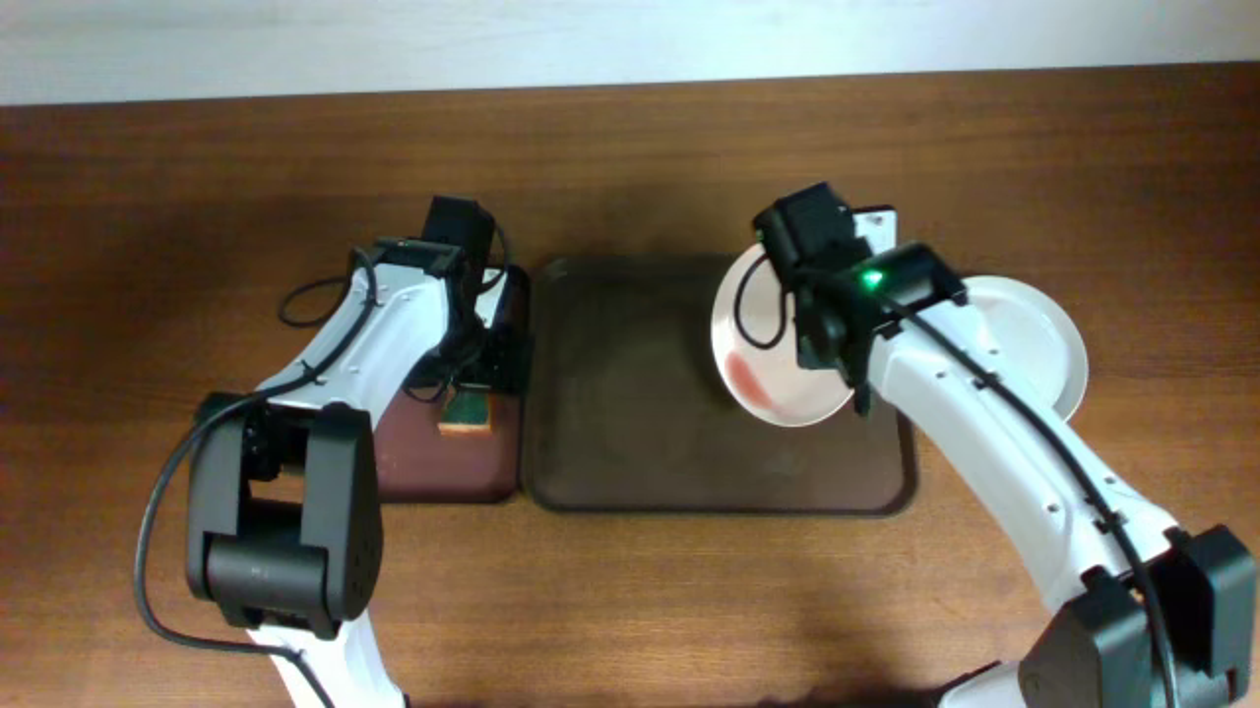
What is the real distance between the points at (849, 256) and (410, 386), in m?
0.444
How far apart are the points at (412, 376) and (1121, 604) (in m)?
0.604
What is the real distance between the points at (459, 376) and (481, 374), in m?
0.020
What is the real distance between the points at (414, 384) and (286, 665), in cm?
34.7
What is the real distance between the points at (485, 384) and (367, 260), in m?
0.206
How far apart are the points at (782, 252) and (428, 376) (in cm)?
36.4
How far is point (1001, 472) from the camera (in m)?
0.471
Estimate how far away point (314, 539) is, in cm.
48.5
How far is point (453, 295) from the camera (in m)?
0.672
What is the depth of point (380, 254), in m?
0.658
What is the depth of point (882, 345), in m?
0.527
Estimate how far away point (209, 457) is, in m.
0.485
